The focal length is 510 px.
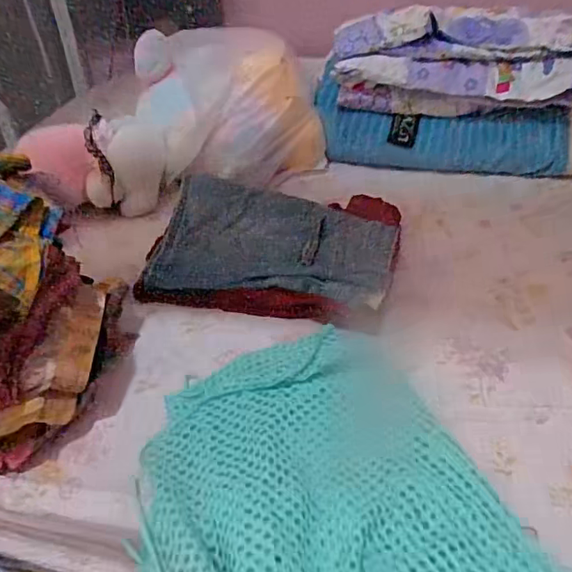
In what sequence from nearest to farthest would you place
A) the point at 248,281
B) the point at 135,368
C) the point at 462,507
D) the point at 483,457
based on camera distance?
the point at 462,507, the point at 483,457, the point at 135,368, the point at 248,281

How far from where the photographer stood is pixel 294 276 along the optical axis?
706 mm

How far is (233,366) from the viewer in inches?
24.78

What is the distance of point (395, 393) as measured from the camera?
58.8cm

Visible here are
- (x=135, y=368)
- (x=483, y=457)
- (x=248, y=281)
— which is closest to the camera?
(x=483, y=457)

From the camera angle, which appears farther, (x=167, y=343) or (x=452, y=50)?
(x=452, y=50)

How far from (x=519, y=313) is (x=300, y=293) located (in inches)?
11.70

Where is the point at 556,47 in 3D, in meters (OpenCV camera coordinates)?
(0.444, -0.390, 0.834)

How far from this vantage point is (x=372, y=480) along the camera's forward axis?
504mm

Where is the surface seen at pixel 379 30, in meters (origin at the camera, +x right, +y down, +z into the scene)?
(0.162, -0.445, 0.886)

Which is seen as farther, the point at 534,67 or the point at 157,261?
the point at 534,67

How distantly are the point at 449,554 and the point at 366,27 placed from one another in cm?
85.2

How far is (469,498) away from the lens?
1.557ft

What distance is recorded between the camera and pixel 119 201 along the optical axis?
89.5 cm

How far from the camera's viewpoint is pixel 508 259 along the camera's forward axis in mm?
761

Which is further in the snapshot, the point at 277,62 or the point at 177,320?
the point at 277,62

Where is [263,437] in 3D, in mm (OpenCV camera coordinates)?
(-23, 161, 538)

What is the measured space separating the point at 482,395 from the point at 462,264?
0.23 metres

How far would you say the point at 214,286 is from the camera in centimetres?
72.4

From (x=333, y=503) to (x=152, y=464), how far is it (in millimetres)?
188

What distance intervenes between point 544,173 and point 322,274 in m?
0.51

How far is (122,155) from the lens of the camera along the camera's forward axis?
2.903 ft

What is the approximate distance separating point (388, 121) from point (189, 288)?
0.49 m
